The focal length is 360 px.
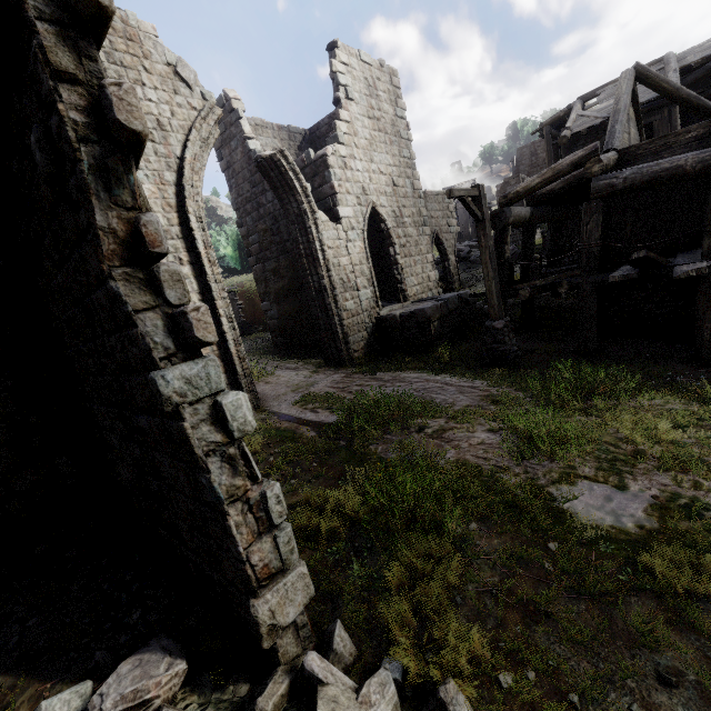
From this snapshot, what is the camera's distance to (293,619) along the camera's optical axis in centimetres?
311

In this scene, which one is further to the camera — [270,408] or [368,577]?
[270,408]

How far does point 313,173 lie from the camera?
491 inches

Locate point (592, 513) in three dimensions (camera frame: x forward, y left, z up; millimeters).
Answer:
(4281, -2856, -1906)

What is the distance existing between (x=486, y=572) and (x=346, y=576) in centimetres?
155

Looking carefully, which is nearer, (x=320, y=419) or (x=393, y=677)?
(x=393, y=677)

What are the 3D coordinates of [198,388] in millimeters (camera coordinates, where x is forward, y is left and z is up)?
(2959, 1308, -273)

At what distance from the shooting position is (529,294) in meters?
9.91

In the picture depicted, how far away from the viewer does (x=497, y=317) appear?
9734mm

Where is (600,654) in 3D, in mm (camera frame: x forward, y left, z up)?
(2945, -2030, -2481)

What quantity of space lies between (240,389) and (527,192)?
9.31 meters

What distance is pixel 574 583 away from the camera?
11.3 ft

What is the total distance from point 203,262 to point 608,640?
9055 millimetres

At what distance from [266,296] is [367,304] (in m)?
5.60

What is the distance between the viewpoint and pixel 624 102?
37.1 ft

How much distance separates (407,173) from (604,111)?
45.2ft

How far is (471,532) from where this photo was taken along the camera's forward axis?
426 cm

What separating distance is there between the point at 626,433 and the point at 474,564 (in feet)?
11.7

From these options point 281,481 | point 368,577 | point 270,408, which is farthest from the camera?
point 270,408

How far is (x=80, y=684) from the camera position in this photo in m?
3.26

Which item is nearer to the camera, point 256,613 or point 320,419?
point 256,613

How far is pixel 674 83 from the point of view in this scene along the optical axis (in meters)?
12.3

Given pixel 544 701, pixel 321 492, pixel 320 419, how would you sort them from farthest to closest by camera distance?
pixel 320 419
pixel 321 492
pixel 544 701
